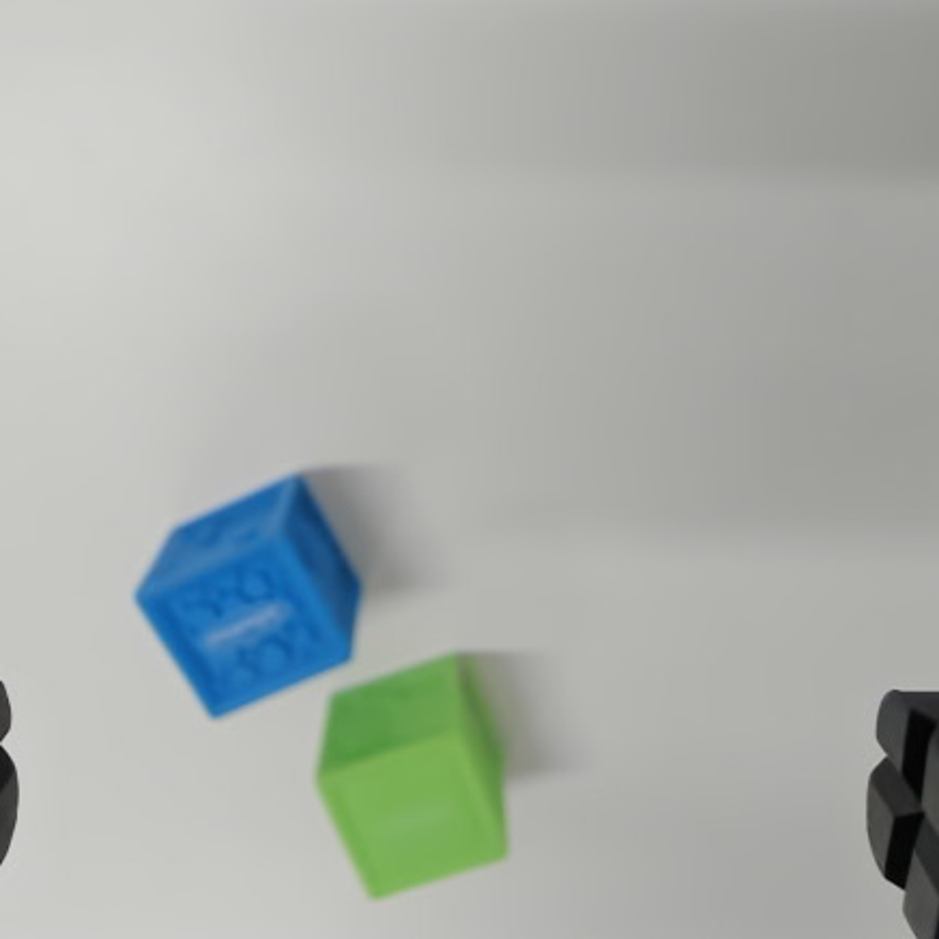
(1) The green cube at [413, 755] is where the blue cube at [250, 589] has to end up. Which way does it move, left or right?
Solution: right
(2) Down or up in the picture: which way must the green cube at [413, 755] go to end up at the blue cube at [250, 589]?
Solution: up
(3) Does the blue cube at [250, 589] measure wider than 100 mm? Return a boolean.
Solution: false
